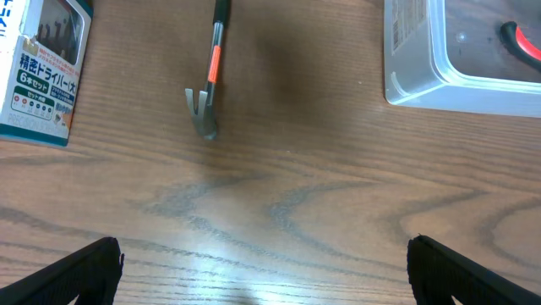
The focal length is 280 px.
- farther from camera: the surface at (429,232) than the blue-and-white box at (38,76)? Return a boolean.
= true
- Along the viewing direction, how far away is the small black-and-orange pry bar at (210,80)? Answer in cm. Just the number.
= 23.1
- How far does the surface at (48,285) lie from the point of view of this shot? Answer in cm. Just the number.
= 6.0
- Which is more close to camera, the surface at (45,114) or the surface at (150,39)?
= surface at (45,114)
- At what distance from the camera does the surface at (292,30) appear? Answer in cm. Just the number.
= 27.4
